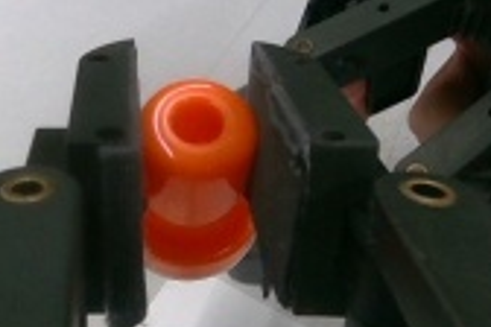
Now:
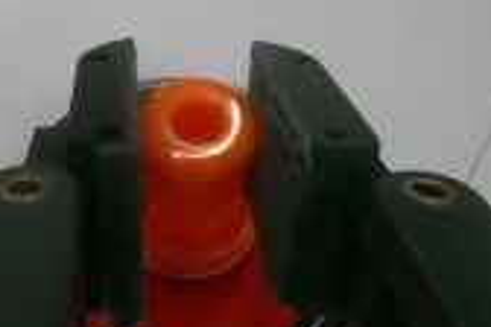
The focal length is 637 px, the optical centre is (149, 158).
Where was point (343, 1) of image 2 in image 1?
[30, 130]
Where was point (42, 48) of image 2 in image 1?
out of view
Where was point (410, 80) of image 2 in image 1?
hidden
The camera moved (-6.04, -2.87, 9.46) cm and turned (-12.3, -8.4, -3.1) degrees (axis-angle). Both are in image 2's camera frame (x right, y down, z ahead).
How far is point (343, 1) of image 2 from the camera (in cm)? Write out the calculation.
Match in image 1: (30, 130)
Lens distortion: small
Without the rotation = (30, 130) rotated by (12.3, 8.4, 3.1) degrees = (128, -13)
Shift in x = 128 - 343 = -215 px
Pixels from centre = 128 - 149 = -21 px
Depth = (focal length · move right - pixels from centre · move ahead) / shift = (637 · (-6.04) - (-21) · 9.46) / (-215) = (-3847.48 - (-198.66)) / (-215) = -3648.82 / (-215) = 17.0 cm
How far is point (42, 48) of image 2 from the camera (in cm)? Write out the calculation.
Match in image 1: out of view, so can't triangulate
Estimated depth ≈ 15.7 cm
